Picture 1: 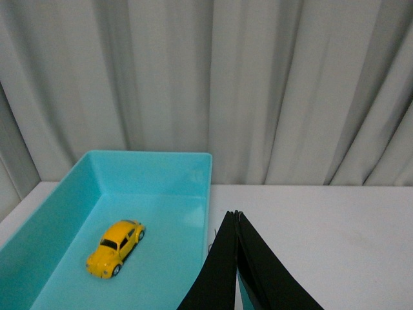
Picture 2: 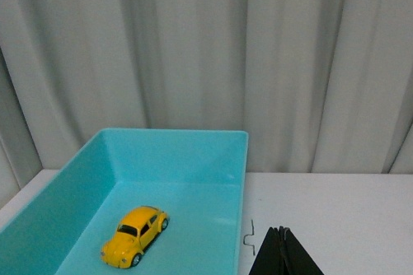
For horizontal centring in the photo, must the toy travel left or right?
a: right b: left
a: right
